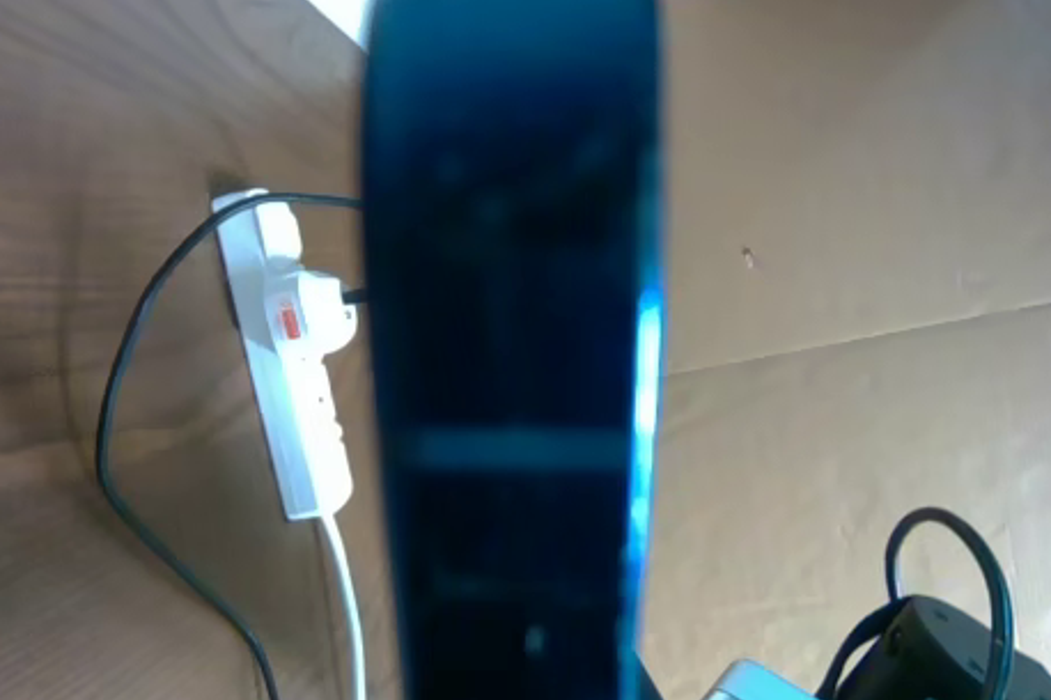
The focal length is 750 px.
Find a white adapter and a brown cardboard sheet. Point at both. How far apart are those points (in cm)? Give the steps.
White adapter: at (297, 317), depth ≈ 43.6 cm
Brown cardboard sheet: at (914, 145), depth ≈ 79.1 cm
Difference across the image ≈ 57.9 cm
Depth difference = 79.1 − 43.6 = 35.5 cm
Straight-line distance = √(difference across the image² + depth difference²) = √(57.9² + 35.5²) = 67.9 cm
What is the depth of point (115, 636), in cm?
31.5
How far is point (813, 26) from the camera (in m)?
0.793
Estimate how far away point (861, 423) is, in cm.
84.0
